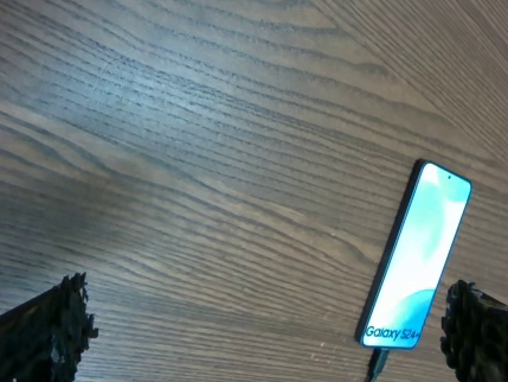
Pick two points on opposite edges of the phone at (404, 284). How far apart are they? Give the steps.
Real size: about 15.6 cm
Opposite edges: (382, 348), (446, 169)
Size in the image = sqrt((446 - 382)^2 + (348 - 169)^2) = 190 px
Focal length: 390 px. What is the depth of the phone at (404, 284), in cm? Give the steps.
Distance from the camera = focal length * real size / size in the image = 390 * 15.6 / 190 = 32.0 cm
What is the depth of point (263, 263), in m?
0.248
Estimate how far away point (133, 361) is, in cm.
21.4
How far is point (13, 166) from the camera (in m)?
0.169
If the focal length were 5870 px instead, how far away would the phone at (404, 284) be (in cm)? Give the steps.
Distance from the camera = focal length * real size / size in the image = 5870 * 15.6 / 190 = 482.0 cm
